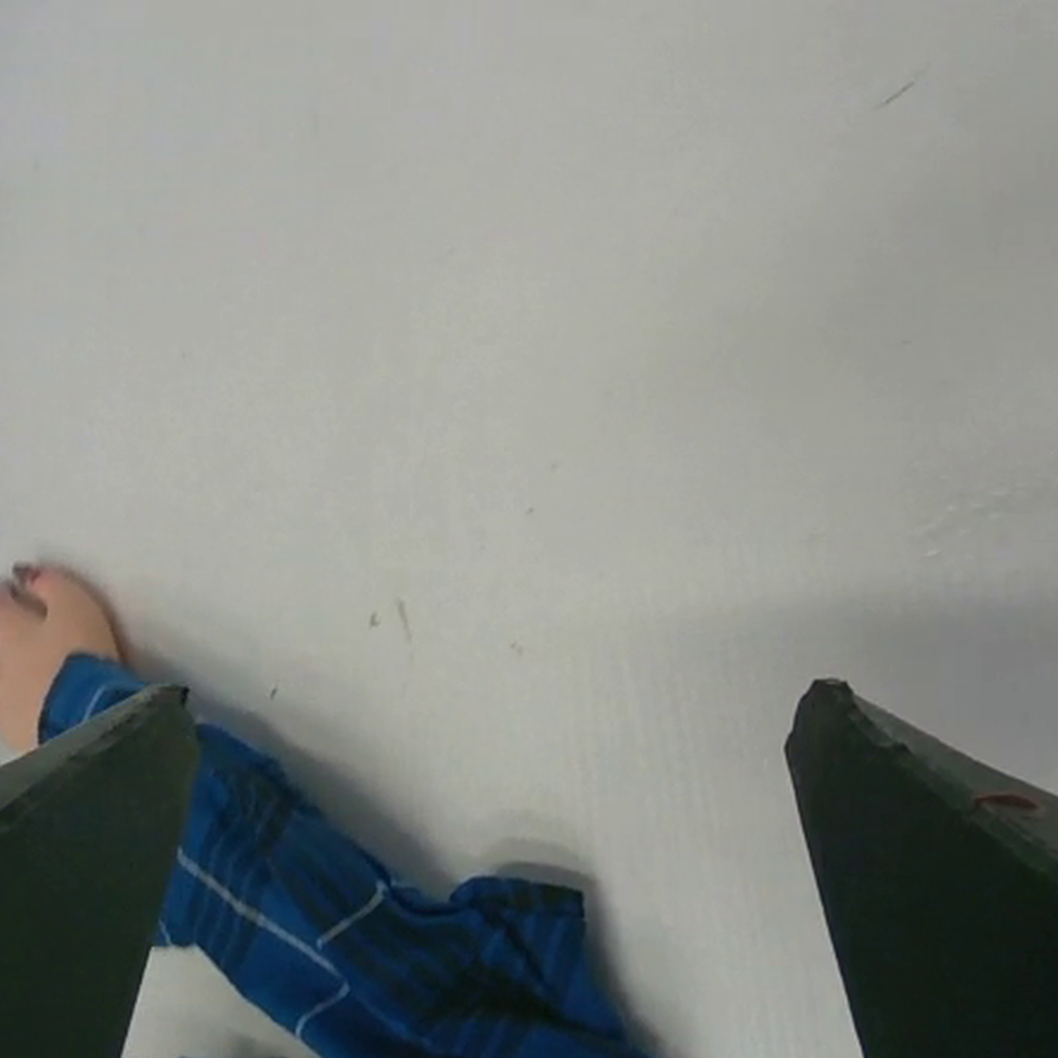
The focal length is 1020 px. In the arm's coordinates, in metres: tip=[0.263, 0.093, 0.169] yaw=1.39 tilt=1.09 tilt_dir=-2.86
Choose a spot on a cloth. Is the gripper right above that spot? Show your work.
Cloth: at (439, 992)
Going straight down, the gripper lands at: (886, 659)
Gap right in the picture ≈ -0.131 m
Gap up in the picture ≈ -0.108 m
Picture right, in the arm's axes = (cos(yaw), sin(yaw)) = (cos(1.39), sin(1.39)) = (0.180, 0.984)
Picture up, in the arm's axes = (-sin(yaw), cos(yaw)) = (-0.984, 0.180)
Move = gap right × picture right + gap up × picture up = -0.131 × (0.180, 0.984) + (-0.108) × (-0.984, 0.180) = (0.083, -0.148) m
New position = tip + move = (0.263, 0.093) + (0.083, -0.148) = (0.346, -0.055) m
Distance to move = √(0.083² + (-0.148)²) = 0.170 m
Lined up (within 0.02 m)? 0.170 ≥ 0.02, so no
